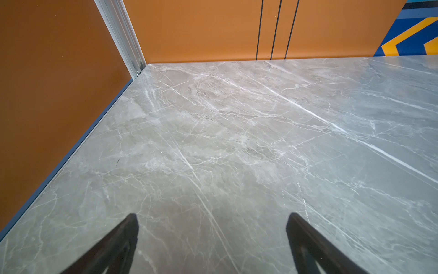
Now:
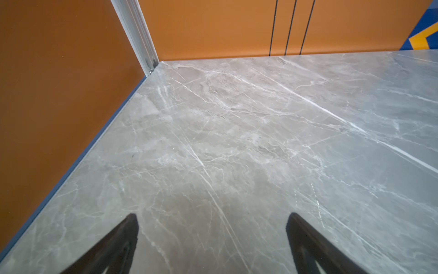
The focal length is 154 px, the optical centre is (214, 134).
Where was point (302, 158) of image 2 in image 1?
[288, 158]
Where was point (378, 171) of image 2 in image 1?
[358, 169]
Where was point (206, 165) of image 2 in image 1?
[195, 168]
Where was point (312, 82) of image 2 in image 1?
[296, 85]
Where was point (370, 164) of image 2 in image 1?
[351, 162]
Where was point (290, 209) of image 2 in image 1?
[278, 208]
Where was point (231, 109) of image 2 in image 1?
[220, 112]
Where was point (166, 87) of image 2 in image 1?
[154, 90]
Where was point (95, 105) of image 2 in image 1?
[77, 109]
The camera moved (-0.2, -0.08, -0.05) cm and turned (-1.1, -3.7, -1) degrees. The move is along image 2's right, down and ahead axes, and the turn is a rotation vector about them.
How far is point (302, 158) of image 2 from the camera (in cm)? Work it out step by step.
In image 1: (288, 158)
Lens distortion: small
With the camera's turn undone = (288, 158) rotated by (1.1, 3.7, 1) degrees = (300, 157)
Disparity in x = 300 - 302 = -2 px, too small to triangulate
Depth ≈ 19.0 cm
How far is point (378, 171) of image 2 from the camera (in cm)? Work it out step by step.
In image 1: (358, 169)
Lens distortion: small
With the camera's turn undone = (358, 169) rotated by (1.1, 3.7, 1) degrees = (376, 171)
Disparity in x = 376 - 378 = -2 px, too small to triangulate
Depth ≈ 16.8 cm
